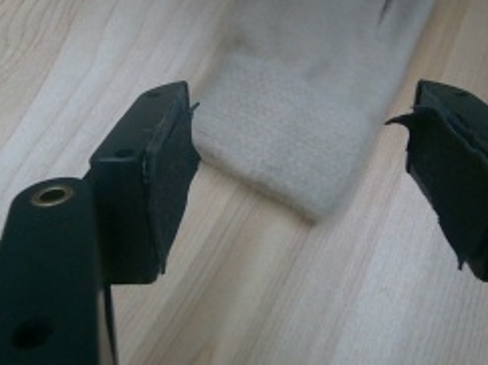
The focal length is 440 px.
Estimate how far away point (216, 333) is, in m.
0.156
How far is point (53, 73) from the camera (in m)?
0.195
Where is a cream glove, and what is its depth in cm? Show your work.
Location: (295, 99)
Edge pixels: (232, 18), (394, 89)
Size in the image = √((394 − 232)² + (89 − 18)²) = 177 px
Physical size ≈ 9.0 cm
Distance = focal length × physical size / size in the image = 440 × 9.0 / 177 = 22.4 cm
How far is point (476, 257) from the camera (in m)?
0.081
